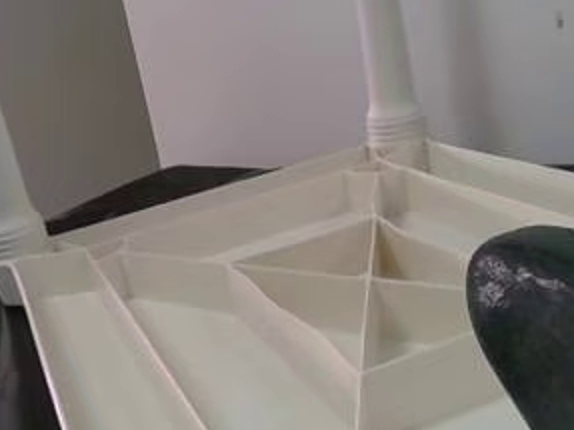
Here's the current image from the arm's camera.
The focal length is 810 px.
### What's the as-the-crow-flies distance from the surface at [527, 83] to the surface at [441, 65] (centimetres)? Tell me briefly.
roughly 7.6 centimeters

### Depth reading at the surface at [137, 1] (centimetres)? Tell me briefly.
Maybe 93.5 centimeters.

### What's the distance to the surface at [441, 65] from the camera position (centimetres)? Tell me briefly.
Approximately 71.6 centimeters.

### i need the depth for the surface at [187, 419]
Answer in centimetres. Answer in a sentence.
It's 31.0 centimeters away.

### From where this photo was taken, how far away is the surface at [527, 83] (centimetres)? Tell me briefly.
Somewhere near 67.5 centimeters.

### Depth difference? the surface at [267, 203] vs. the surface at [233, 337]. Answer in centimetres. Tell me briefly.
Close to 16.9 centimeters.

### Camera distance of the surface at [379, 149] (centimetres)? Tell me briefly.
Estimated at 62.7 centimeters.

